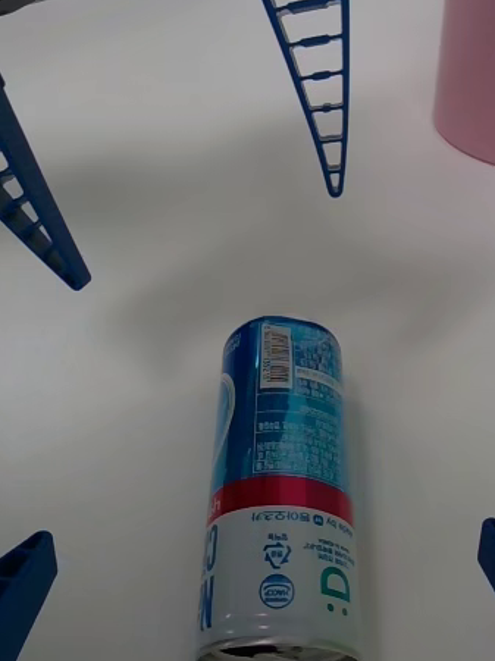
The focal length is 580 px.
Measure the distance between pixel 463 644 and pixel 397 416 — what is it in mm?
99

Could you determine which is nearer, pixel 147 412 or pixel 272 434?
pixel 272 434

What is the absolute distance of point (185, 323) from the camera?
1.038ft

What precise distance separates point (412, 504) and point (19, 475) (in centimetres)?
17.4

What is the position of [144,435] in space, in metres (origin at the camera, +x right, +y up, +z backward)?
(-0.048, -0.049, -0.268)

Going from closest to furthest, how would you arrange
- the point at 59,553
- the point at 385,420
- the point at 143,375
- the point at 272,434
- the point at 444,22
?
the point at 272,434
the point at 59,553
the point at 385,420
the point at 143,375
the point at 444,22

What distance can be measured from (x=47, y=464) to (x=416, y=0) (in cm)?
58.7

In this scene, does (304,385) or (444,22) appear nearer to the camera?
(304,385)

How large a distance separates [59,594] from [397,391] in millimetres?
170

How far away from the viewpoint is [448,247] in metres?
0.336

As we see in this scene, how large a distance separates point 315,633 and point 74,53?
1.994 ft

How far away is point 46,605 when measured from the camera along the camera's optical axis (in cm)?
21.7

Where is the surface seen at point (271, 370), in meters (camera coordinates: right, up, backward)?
(0.009, -0.016, -0.220)

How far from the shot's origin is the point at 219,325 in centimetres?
31.3

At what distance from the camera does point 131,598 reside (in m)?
0.215

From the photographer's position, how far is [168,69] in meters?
0.552

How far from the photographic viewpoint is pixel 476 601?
0.199 m

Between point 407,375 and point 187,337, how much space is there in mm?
115

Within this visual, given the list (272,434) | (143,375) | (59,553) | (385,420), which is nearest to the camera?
(272,434)

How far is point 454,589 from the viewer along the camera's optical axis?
203 mm

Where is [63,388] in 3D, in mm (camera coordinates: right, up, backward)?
(-93, -30, -294)

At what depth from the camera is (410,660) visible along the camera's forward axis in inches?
7.40

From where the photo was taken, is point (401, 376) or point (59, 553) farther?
point (401, 376)
